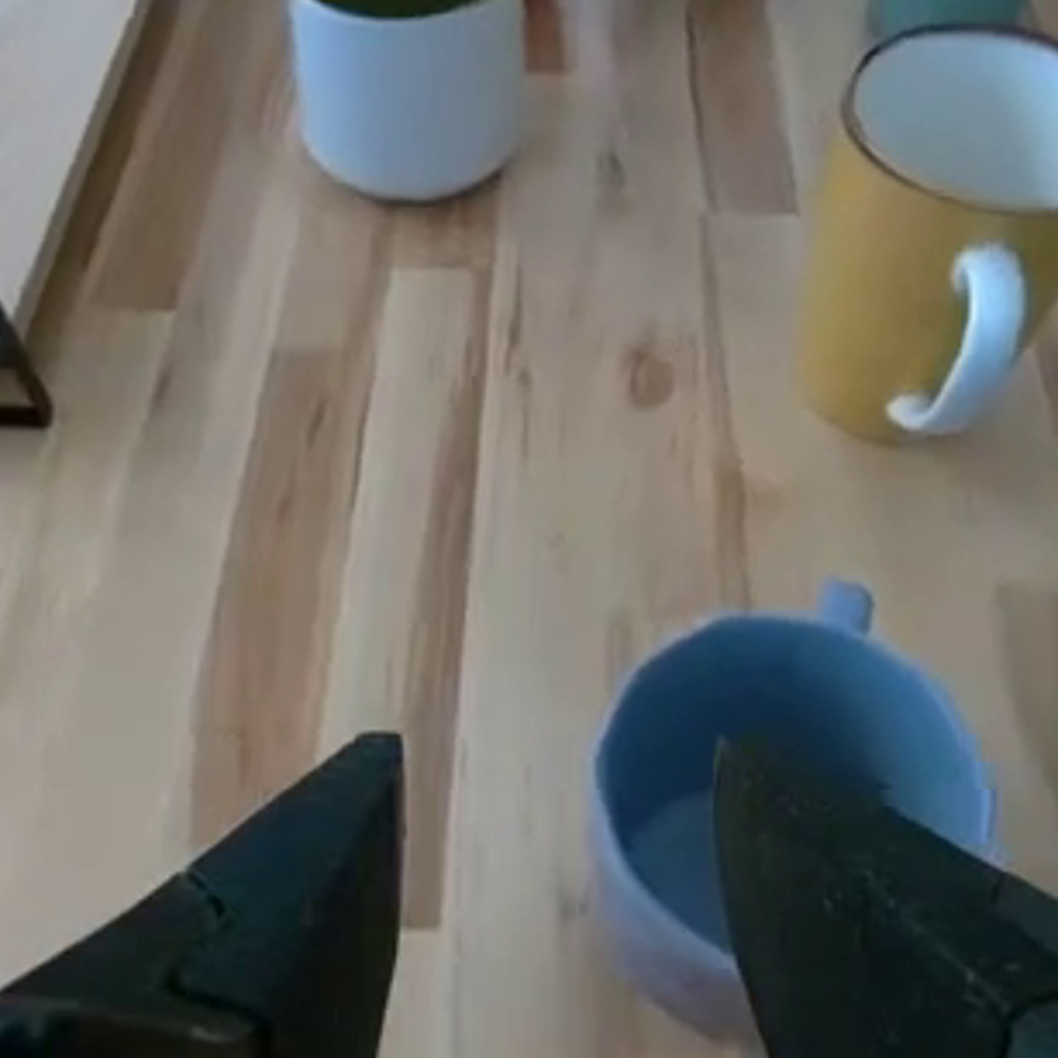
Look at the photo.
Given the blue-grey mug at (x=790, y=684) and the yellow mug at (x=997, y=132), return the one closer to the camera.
The blue-grey mug
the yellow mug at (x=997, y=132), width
8.2 cm
